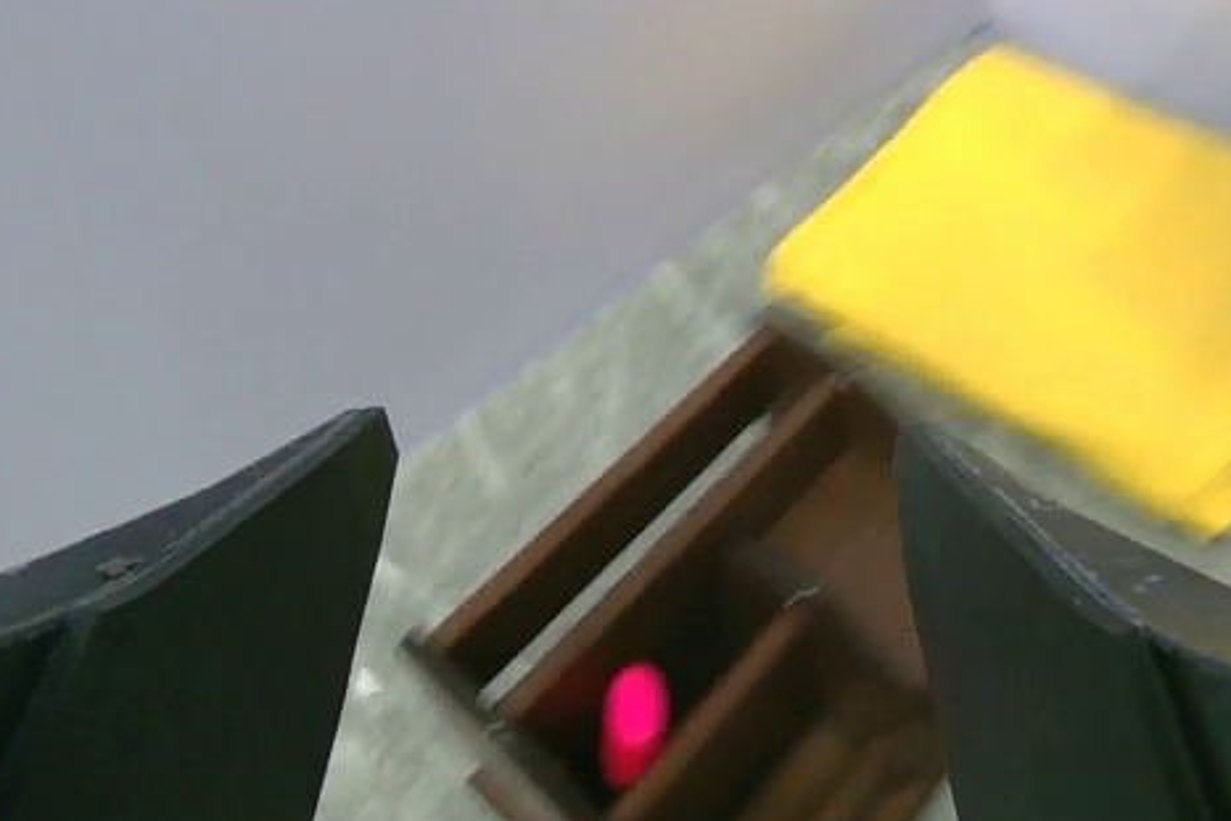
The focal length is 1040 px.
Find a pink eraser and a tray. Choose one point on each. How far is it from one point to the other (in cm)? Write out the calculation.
Pink eraser: pixel (637, 698), depth ≈ 34.7 cm
Tray: pixel (767, 600), depth ≈ 36.4 cm
Gap in the image plane ≈ 5.3 cm
Depth gap = 36.4 − 34.7 = 1.7 cm
Distance = √(gap in the image plane² + depth gap²) = √(5.3² + 1.7²) = 5.6 cm
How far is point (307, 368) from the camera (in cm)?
48.3
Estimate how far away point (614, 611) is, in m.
0.34
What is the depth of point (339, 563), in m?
0.13
